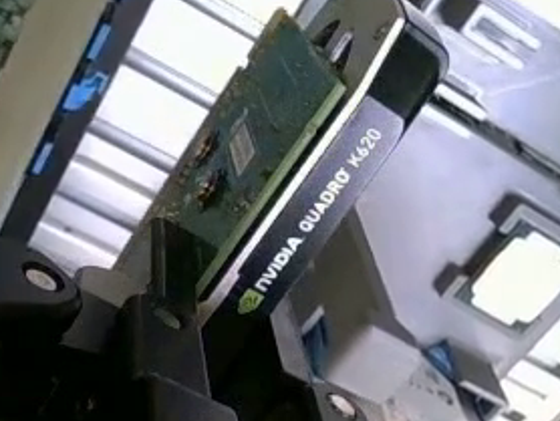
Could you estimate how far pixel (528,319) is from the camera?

approx. 444 millimetres

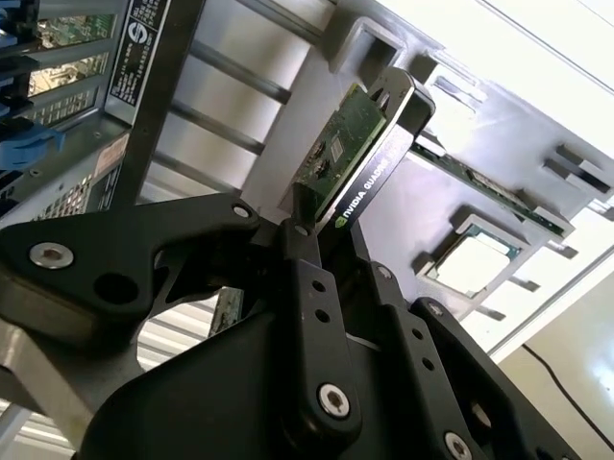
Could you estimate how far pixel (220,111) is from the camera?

approx. 244 millimetres

